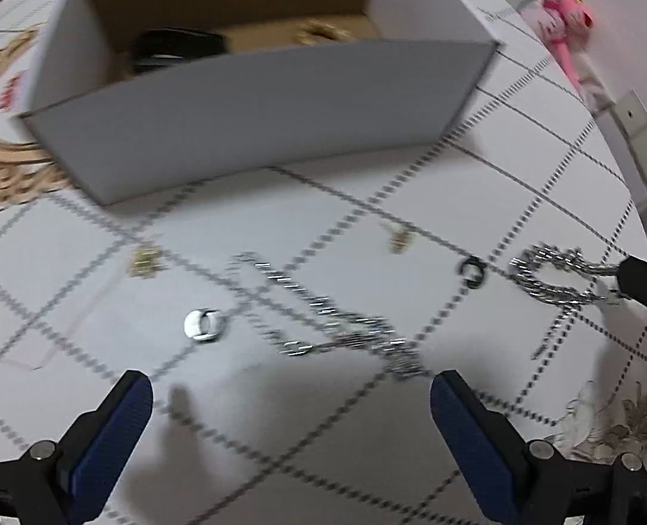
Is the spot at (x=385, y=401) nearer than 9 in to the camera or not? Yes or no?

Yes

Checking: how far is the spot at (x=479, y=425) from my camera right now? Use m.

0.081

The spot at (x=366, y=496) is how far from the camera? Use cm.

12.4

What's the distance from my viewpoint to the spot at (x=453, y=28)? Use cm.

13.2

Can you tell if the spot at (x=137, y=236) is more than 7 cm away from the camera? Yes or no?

Yes

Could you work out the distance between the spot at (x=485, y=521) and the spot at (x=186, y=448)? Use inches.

5.4

